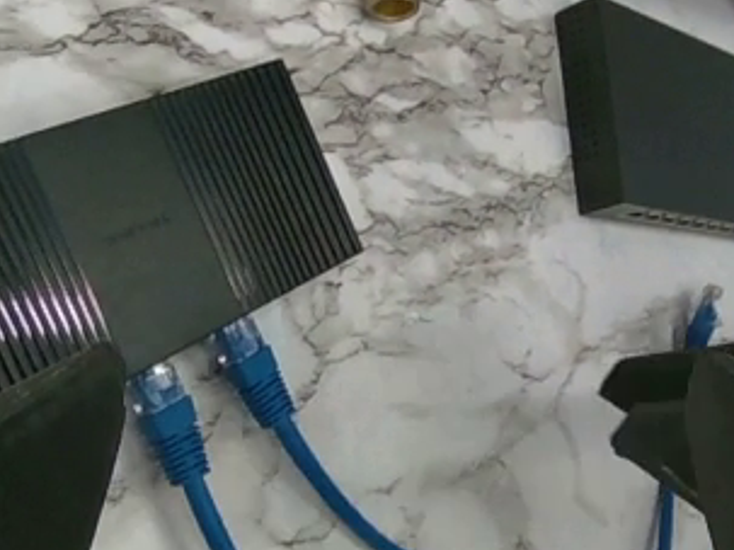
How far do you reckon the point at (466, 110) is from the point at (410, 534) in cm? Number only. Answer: 17.0
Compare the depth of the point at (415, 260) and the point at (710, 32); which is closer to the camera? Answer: point at (415, 260)
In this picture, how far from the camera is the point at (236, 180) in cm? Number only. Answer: 27.2
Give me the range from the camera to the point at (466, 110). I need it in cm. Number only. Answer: 38.8
